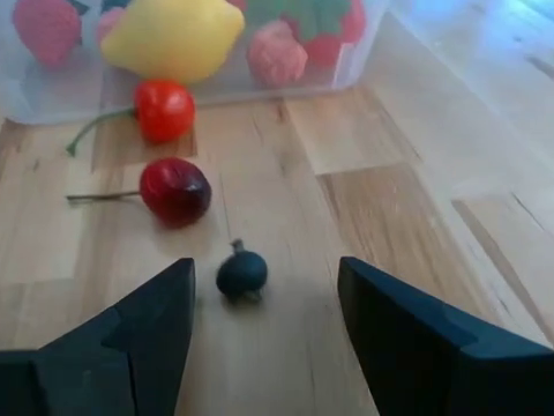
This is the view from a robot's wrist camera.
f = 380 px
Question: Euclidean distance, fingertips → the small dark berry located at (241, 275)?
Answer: 0.9 cm

